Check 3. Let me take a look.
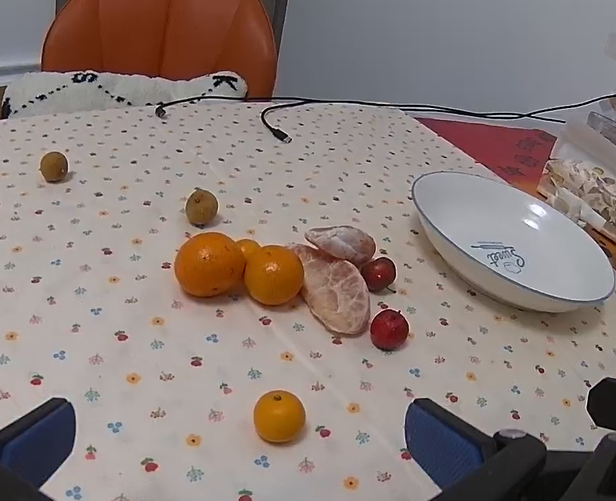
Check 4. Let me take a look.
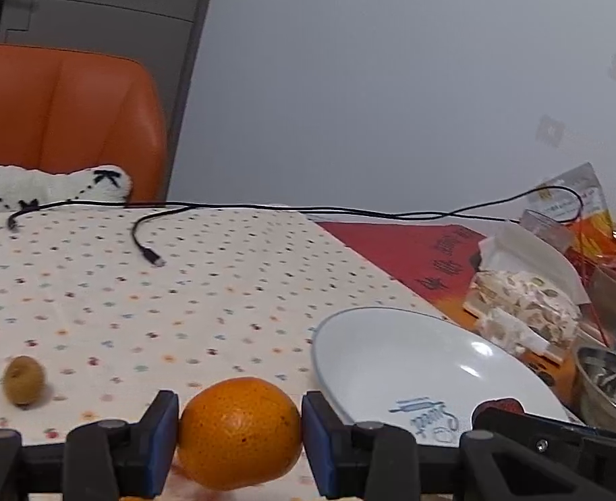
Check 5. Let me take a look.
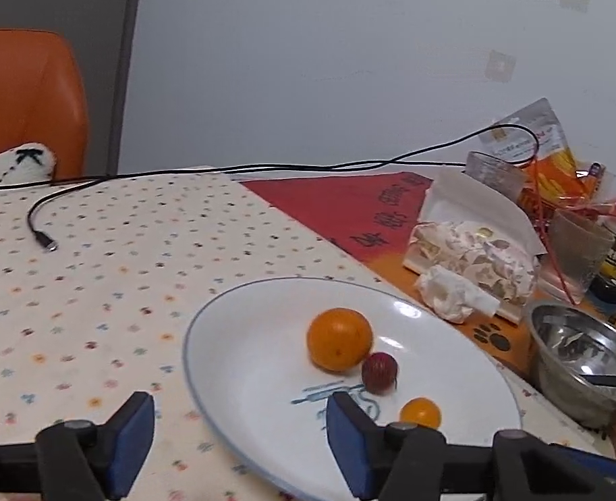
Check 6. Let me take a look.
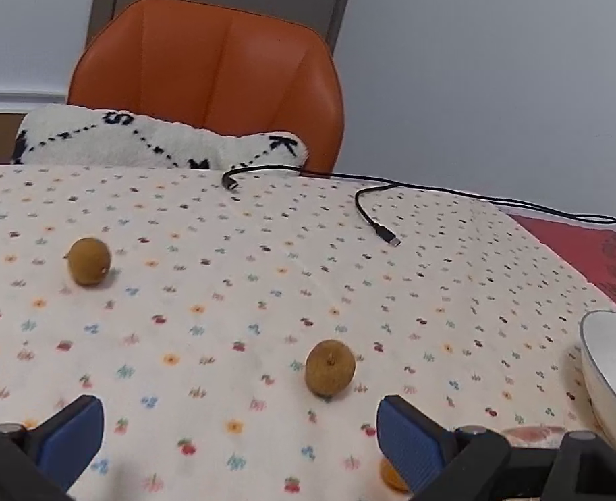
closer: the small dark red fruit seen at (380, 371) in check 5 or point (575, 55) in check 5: the small dark red fruit seen at (380, 371) in check 5
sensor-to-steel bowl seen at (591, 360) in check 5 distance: 41 centimetres
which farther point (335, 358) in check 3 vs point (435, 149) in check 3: point (435, 149) in check 3
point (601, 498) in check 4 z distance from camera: 6 centimetres
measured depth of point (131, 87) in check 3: 89 centimetres
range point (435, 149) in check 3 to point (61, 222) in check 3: 51 centimetres
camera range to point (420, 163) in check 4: 114 centimetres
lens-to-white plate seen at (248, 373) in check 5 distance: 30 centimetres
